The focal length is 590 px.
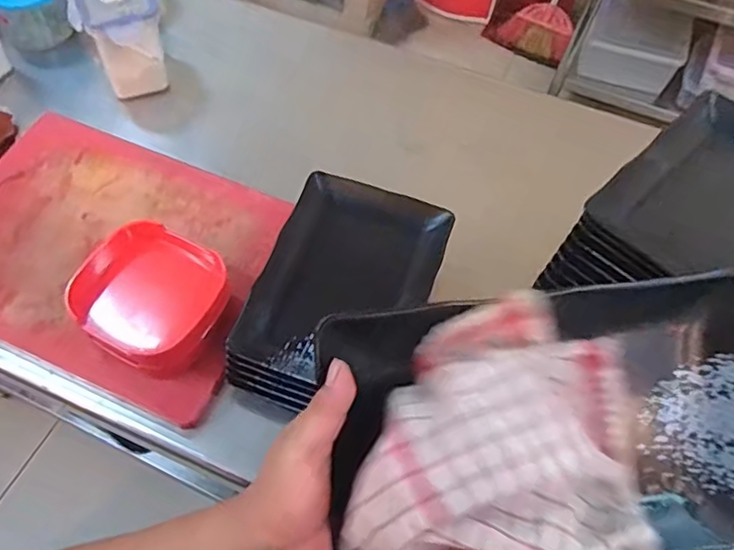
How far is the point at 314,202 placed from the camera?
638 millimetres

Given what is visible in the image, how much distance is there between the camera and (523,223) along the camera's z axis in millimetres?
873

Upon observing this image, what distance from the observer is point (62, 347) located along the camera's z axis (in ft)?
1.95

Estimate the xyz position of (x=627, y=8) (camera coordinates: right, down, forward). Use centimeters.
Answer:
(72.4, -75.0, 177.2)

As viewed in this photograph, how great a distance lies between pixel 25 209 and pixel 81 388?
24.0cm

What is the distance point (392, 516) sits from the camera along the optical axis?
283 millimetres

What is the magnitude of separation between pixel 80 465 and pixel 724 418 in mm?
1361

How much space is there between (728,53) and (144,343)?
5.911 ft

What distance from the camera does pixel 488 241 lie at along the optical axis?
0.88 m

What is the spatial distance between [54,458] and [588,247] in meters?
1.27

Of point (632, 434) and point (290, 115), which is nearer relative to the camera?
point (632, 434)

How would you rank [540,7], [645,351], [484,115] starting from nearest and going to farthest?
[645,351] → [484,115] → [540,7]

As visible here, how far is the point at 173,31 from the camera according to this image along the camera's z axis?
0.96m

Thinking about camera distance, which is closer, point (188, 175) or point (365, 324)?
point (365, 324)

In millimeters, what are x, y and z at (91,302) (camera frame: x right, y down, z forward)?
(-294, 29, 598)

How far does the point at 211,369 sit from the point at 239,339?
62 millimetres

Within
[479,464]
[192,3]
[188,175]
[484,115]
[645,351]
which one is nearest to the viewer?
[479,464]

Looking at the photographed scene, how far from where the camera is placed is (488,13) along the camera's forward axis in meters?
2.14

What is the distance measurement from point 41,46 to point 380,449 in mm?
872

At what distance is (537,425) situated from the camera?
306 millimetres

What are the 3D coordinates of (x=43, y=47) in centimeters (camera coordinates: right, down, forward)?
(-49.2, -34.5, 86.2)

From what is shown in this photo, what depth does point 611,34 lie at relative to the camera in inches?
71.52

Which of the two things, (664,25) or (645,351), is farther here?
(664,25)
